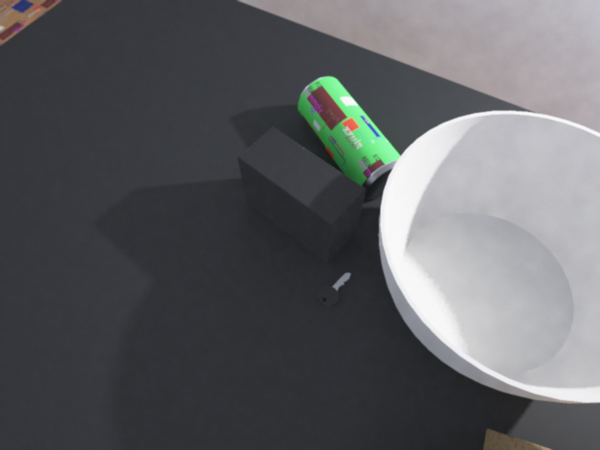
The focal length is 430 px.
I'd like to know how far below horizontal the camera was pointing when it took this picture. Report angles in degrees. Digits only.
61
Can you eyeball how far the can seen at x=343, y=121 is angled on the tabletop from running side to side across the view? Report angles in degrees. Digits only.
61
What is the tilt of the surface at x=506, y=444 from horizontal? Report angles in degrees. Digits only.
90
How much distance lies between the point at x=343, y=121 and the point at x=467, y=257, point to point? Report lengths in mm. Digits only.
175
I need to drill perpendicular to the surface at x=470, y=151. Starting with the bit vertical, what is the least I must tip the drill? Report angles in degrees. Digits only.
76
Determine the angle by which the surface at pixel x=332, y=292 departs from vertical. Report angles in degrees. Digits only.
88
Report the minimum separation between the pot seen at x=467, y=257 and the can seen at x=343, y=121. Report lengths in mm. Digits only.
26
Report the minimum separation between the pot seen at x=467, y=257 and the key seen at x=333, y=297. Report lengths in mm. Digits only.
38
